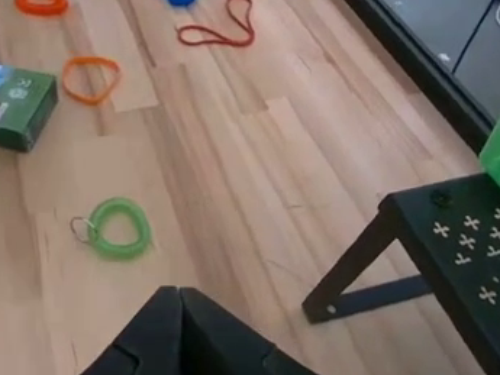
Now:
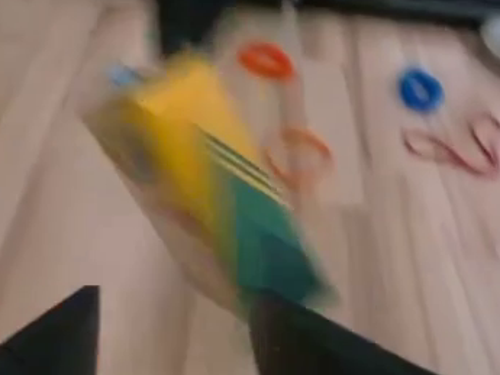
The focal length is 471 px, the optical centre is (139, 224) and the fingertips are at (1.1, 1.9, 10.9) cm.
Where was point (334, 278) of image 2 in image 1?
[146, 166]
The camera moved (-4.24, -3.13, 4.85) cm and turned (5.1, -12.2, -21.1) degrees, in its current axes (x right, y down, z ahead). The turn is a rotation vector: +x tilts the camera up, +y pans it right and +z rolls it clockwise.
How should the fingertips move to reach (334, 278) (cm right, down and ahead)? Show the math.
In image 1: (146, 166)
Lens distortion: small
With the camera's turn undone = (146, 166) rotated by (-5.1, 12.2, 21.1) degrees = (259, 232)
Parallax in x = 259 − 334 = -75 px
Pixels from centre = 259 − 139 = 120 px
Depth = (focal length × move right − pixels from centre × move ahead) / parallax = (471 × (-4.24) − 120 × 4.85) / (-75) = (-1997.04 − 582) / (-75) = -2579.04 / (-75) = 34.4 cm
Right of the camera = (x − centre x) × depth / focal length = (334 − 139) × 34.4 / 471 = 14.2 cm
Down from the camera = (y − centre y) × depth / focal length = (278 − 224) × 34.4 / 471 = 3.9 cm
From the fingertips = (right, down, depth) − fingertips = (14.2, 3.9, 34.4) − (1.1, 1.9, 10.9) = (13.1, 2.0, 23.5) cm
Between the fingers? no
